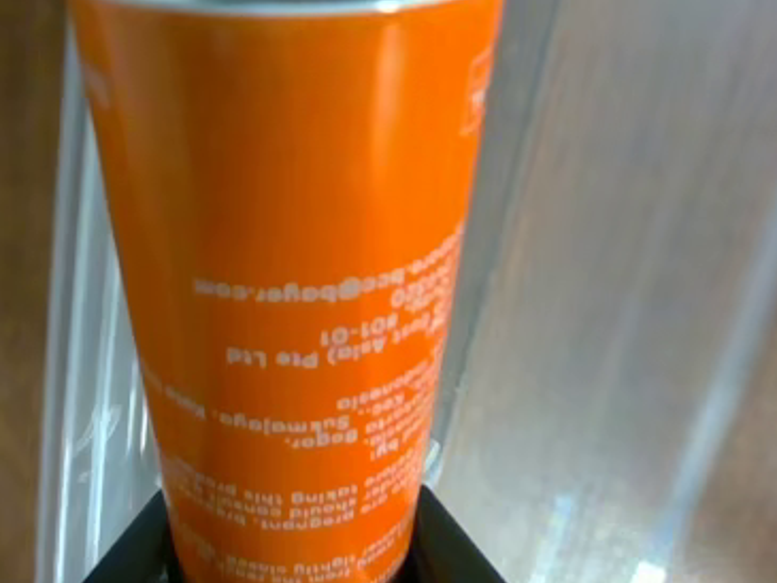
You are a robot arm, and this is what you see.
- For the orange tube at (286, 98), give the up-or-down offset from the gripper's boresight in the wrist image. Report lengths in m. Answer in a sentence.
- In the gripper frame, the vertical correction needed to align with the orange tube at (286, 98) is 0.063 m up.
